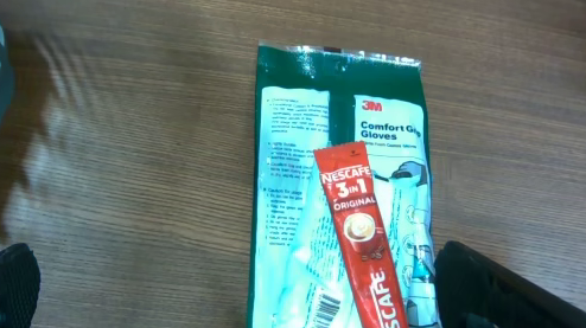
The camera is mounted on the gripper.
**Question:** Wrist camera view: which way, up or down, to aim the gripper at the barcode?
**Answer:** Move the hand down.

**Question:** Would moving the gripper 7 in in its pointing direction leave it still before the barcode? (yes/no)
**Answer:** No.

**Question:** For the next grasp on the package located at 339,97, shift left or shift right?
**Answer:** My answer: right.

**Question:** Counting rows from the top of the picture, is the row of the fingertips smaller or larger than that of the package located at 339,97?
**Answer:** The row number is larger for the fingertips.

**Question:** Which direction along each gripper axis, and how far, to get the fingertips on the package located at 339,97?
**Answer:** Move the gripper 3.0 in to the right, 1.4 in down and 8.0 in forward.

